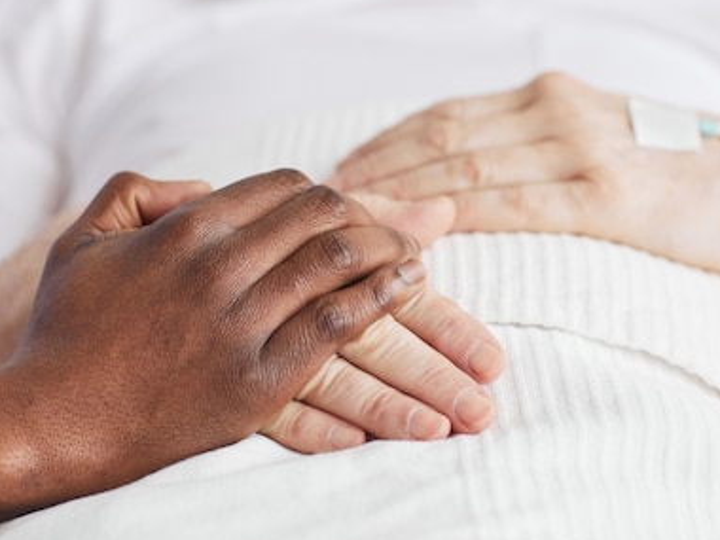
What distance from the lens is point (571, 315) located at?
2.77 ft

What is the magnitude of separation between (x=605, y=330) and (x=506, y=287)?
0.20ft

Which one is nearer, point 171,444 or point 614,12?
point 171,444

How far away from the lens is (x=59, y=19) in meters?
1.34

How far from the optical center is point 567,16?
4.23 ft

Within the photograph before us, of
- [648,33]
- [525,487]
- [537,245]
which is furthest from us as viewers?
[648,33]

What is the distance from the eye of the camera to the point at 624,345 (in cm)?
84

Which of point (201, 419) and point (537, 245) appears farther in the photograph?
point (537, 245)

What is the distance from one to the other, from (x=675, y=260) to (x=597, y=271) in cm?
7

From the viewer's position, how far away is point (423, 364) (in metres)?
0.79

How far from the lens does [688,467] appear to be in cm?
76

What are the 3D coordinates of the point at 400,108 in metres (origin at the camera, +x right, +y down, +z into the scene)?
(0.03, -0.11, 1.08)

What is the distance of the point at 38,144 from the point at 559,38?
45 centimetres

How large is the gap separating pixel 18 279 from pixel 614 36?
53 centimetres

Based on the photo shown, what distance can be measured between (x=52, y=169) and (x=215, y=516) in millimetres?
664

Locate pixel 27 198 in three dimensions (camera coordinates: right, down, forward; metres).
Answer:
(-0.28, -0.06, 1.29)

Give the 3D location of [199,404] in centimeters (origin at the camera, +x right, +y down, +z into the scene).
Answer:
(-8, 7, 76)

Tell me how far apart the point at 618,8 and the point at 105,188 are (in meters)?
0.59

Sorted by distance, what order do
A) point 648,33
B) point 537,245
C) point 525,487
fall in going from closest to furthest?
1. point 525,487
2. point 537,245
3. point 648,33

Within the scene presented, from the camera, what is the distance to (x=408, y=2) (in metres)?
1.32

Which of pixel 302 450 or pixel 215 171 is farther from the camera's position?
pixel 215 171

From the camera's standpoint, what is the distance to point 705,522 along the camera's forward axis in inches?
28.6

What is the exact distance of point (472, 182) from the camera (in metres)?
0.95
